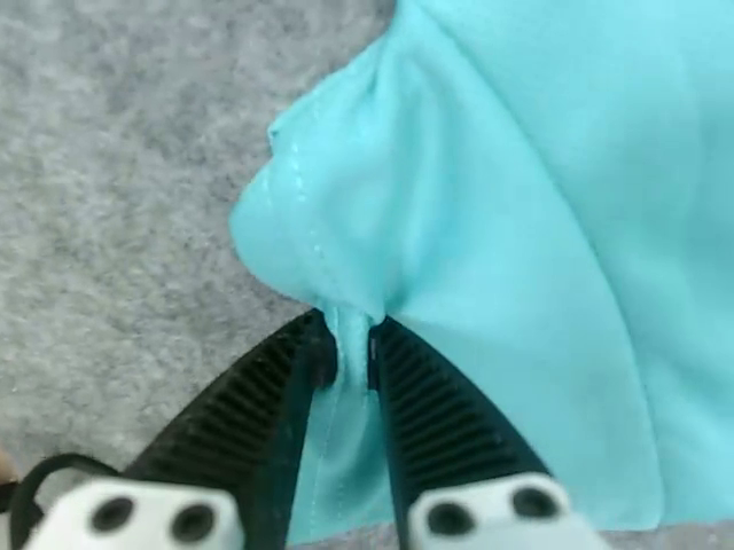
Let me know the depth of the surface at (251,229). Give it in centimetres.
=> about 10.8 cm
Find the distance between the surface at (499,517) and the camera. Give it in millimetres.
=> about 73 mm
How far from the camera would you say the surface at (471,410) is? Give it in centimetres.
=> about 9.5 cm
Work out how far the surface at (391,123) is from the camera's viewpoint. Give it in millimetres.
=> about 98 mm
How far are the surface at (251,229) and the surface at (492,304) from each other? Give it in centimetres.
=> about 5.5 cm
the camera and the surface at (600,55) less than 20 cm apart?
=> yes
